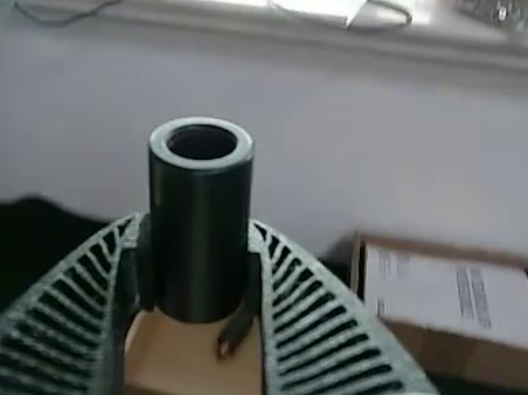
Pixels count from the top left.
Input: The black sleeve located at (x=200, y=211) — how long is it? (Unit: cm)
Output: around 4.3 centimeters
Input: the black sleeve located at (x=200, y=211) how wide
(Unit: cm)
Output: around 2.0 centimeters
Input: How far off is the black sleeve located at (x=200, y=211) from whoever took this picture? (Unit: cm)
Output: around 11.7 centimeters
